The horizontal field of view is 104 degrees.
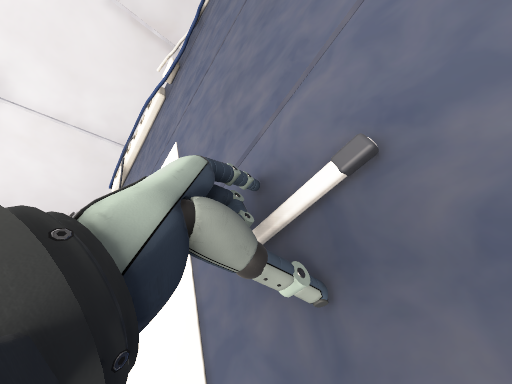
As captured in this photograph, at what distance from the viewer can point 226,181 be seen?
149 mm

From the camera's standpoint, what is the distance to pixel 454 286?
0.079 meters

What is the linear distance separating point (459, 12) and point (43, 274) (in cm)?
19.7

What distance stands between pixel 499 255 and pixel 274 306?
114 millimetres

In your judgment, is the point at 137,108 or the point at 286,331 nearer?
the point at 286,331

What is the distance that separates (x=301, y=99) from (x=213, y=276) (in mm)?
189

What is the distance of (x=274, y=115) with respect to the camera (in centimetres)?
20.3

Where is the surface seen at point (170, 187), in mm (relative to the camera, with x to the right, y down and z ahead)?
(-34, -2, 79)

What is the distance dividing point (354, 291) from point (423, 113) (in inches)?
3.97

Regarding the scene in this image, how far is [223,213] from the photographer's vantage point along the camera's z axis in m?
0.083

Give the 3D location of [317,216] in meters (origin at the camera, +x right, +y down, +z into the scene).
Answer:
(0.041, 0.016, 0.133)

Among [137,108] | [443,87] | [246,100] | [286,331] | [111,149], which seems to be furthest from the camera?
[111,149]

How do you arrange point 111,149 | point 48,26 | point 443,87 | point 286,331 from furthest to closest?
point 111,149, point 48,26, point 286,331, point 443,87

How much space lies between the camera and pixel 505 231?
0.242ft

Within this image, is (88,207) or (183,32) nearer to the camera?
(88,207)

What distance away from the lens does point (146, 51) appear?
1116 millimetres

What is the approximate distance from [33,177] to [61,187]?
0.150m

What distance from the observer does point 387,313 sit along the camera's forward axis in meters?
0.092

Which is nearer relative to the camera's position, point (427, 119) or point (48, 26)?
point (427, 119)

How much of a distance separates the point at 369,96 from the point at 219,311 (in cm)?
20.6

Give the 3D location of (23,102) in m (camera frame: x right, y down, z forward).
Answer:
(-1.269, -0.488, 1.081)

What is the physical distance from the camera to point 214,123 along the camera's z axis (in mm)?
318

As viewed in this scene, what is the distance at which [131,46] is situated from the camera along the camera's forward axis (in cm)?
108.2
